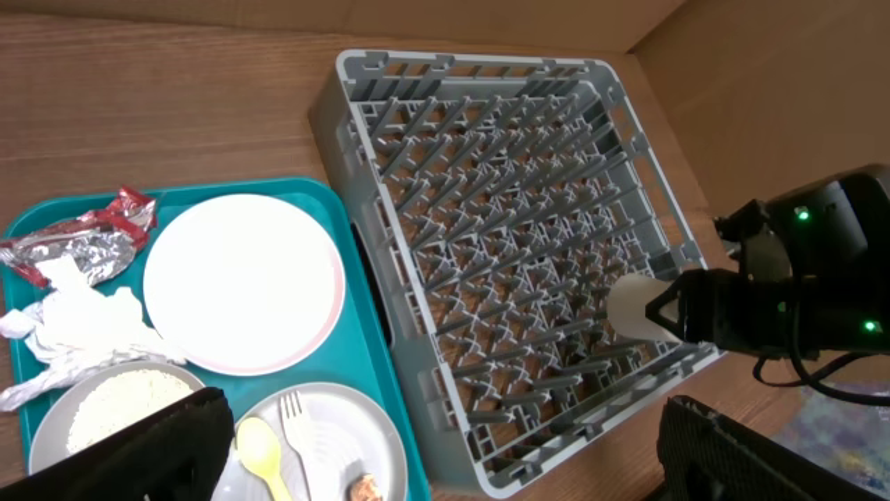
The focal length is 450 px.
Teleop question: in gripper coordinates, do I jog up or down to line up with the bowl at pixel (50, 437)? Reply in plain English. For pointing at the bowl at pixel (50, 437), the required vertical shift in the end effector's frame is down.
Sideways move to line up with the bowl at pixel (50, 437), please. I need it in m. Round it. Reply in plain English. The arm's lateral step to align the jaws with the bowl at pixel (50, 437) is 0.30 meters to the left.
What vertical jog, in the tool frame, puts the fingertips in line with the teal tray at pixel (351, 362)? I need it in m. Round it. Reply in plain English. The TCP, moving up or down in the gripper's frame to center on the teal tray at pixel (351, 362), needs to go 0.25 meters down.
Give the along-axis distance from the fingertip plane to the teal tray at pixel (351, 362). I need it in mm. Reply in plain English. Depth-wise, along the approach, the teal tray at pixel (351, 362) lies in front of the fingers by 315 millimeters.
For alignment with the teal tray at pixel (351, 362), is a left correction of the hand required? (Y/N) Y
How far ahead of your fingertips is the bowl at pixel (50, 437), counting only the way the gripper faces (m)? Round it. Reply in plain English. The forward offset of the bowl at pixel (50, 437) from the gripper's fingertips along the gripper's pointing direction is 0.17 meters.
